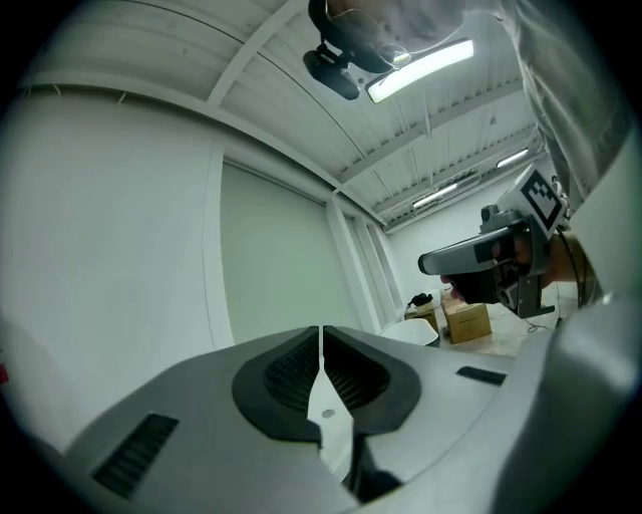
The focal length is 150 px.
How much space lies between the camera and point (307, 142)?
1.398m

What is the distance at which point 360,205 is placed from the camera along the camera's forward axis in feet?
8.848

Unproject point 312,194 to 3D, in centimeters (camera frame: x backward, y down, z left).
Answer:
(-186.0, -78.8, 9.8)

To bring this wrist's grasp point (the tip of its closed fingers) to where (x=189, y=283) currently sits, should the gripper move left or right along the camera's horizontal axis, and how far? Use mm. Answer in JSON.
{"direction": "left", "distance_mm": 575}

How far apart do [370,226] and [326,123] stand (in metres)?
2.498

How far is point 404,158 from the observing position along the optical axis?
193.5cm

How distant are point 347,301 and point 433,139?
103.35 inches

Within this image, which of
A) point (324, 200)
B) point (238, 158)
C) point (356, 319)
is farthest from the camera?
point (324, 200)

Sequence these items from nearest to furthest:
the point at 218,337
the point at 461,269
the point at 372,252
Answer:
1. the point at 461,269
2. the point at 218,337
3. the point at 372,252

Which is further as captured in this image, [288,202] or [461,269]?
[288,202]

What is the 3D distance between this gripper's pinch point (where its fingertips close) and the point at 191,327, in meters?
0.693

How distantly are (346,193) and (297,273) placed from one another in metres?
1.598

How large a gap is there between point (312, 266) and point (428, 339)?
1.222 metres

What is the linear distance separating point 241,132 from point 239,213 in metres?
0.807

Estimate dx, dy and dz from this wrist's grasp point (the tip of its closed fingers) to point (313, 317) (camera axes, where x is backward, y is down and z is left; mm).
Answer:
(-1099, 462, 63)

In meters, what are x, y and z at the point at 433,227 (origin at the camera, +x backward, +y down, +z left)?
(-3.672, -0.803, -3.207)

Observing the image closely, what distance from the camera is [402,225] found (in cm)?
393.4

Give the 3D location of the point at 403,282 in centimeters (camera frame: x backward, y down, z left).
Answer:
(-402.5, 77.4, -240.8)

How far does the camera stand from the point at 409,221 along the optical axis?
150.46 inches

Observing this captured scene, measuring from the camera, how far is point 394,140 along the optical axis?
5.083 feet

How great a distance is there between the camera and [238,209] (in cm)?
100.6

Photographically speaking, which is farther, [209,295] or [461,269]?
[209,295]

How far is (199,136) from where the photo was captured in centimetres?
74.4

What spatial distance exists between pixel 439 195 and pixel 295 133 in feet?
10.736

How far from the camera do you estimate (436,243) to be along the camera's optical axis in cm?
362.8

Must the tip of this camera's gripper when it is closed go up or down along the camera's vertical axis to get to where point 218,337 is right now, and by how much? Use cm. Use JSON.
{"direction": "down", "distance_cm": 30.7}
